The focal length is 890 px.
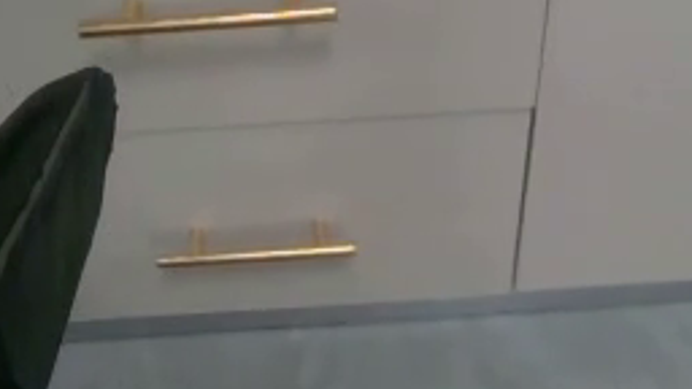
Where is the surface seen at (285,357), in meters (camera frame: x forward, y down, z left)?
(0.781, 0.139, 0.051)

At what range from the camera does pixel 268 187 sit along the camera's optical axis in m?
0.663

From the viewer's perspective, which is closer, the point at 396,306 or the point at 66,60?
the point at 66,60

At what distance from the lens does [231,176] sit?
650 millimetres

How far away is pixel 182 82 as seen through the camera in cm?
57.4

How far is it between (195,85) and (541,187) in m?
0.278

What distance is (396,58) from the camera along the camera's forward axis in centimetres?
56.4

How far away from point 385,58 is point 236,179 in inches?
6.18

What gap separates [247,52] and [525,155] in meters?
0.225

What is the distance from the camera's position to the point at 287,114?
1.979 feet

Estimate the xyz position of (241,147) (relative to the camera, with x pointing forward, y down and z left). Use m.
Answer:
(0.627, -0.035, 0.073)

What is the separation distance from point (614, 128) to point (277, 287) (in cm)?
31.8

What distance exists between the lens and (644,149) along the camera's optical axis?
65.1 cm

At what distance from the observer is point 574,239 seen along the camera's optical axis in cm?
73.7

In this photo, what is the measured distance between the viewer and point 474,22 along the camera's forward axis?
54.8 centimetres

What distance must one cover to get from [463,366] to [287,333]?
0.508 ft

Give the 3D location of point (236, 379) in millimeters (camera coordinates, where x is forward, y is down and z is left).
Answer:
(770, 155, 91)

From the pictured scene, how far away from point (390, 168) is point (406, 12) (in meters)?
0.149

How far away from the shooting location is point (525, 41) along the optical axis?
0.562m
